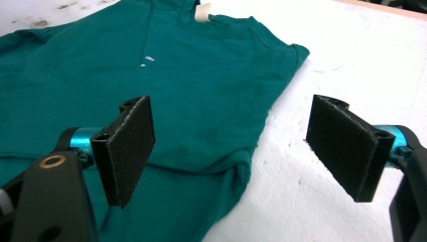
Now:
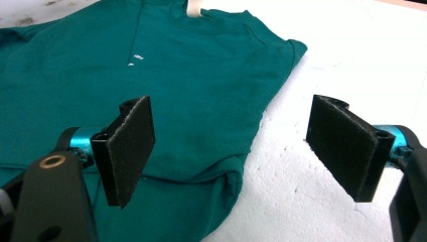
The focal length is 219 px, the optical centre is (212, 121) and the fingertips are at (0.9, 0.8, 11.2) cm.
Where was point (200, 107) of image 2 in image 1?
[210, 105]
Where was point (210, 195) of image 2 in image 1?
[221, 184]
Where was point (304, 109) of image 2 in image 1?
[306, 109]
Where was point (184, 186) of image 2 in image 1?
[197, 176]
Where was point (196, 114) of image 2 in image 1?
[206, 112]
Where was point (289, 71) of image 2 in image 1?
[293, 73]
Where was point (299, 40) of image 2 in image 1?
[302, 45]
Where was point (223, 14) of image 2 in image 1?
[229, 20]
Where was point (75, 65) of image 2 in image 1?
[90, 65]
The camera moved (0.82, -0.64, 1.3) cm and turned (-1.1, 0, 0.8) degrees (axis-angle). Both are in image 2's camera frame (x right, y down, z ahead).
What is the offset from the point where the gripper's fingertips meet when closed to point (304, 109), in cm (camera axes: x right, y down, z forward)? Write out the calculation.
Match in image 1: (306, 109)
Lens distortion: small
Corrected for the turn = (306, 109) rotated by (1.1, 0, -0.8) degrees = (306, 103)
Disparity in y = 103 − 109 = -6 px, too small to triangulate
Estimated depth ≈ 19.6 cm
Right of the camera = (x − centre x) × depth / focal length = (304 − 212) × 19.6 / 219 = 8.2 cm
Down from the camera = (y − centre y) × depth / focal length = (109 − 121) × 19.6 / 219 = -1.1 cm
Offset = (right, down, depth) − fingertips = (8.2, -1.1, 19.6) − (0.9, 0.8, 11.2) = (7.3, -1.9, 8.4) cm
Is that point where the fingertips would close? no
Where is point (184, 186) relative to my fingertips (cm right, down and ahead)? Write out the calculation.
Match in image 1: (197, 176)
Lens distortion: small
Corrected for the turn = (197, 176) rotated by (1.1, 0, -0.8) degrees = (198, 172)
Disparity in x = 198 − 184 = 14 px
Pixels from centre = 198 − 212 = -14 px
Depth = (focal length × move right − pixels from centre × move ahead) / disparity = (219 × 0.82 − (-14) × 1.3) / 14 = (179.58 − (-18.2)) / 14 = 197.78 / 14 = 14.1 cm
Right of the camera = (x − centre x) × depth / focal length = (184 − 212) × 14.1 / 219 = -1.8 cm
Down from the camera = (y − centre y) × depth / focal length = (186 − 121) × 14.1 / 219 = 4.2 cm
Offset = (right, down, depth) − fingertips = (-1.8, 4.2, 14.1) − (0.9, 0.8, 11.2) = (-2.7, 3.4, 2.9) cm
Is that point where the fingertips would close? no
